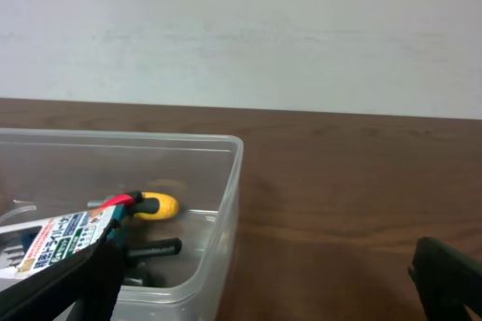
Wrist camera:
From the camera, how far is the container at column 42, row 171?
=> 0.35 meters.
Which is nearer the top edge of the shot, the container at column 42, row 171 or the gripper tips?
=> The container at column 42, row 171.
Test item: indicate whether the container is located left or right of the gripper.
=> Left.
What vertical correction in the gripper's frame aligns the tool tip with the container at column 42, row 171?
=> Down 0.10 meters.
